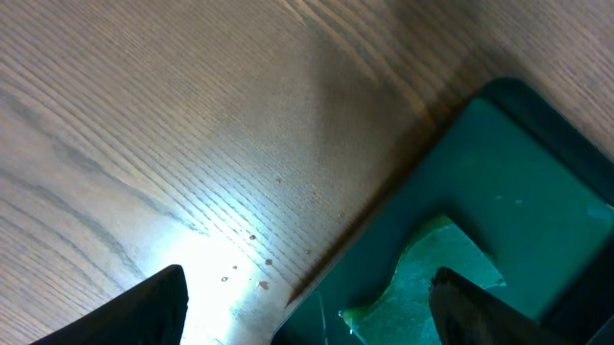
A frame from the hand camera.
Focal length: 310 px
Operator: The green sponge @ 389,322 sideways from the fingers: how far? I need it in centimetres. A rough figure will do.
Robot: 6 cm to the right
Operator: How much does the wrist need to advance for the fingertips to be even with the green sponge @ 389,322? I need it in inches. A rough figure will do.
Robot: 4 in
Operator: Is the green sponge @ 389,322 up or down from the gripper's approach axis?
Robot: Down
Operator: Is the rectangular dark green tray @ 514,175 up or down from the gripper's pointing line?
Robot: Down
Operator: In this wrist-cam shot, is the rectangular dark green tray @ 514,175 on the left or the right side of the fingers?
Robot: Right
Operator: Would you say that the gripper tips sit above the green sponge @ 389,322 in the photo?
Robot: Yes
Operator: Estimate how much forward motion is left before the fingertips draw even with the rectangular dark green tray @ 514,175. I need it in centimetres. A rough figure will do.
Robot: 16 cm
